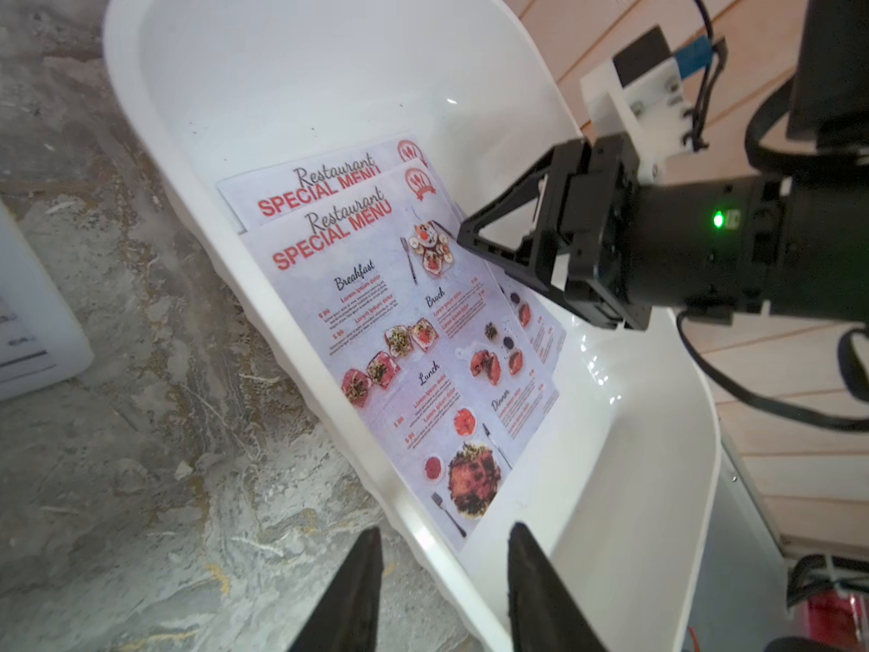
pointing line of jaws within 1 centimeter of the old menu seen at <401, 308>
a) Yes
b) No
b)
